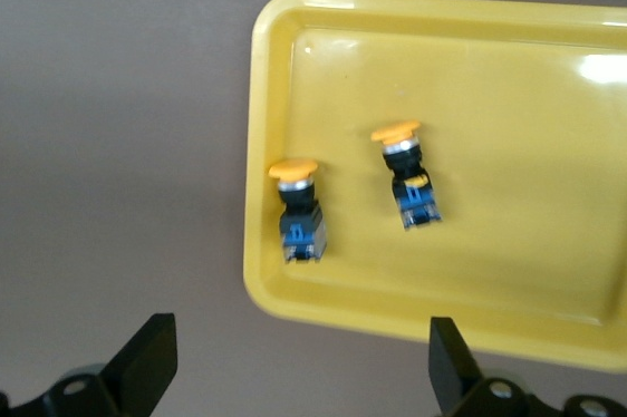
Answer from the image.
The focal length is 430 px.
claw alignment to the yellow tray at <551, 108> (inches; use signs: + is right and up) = +7, +3
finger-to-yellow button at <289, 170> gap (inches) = 7
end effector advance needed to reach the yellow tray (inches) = 7
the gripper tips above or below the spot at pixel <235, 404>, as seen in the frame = above
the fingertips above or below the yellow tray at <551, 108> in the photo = below
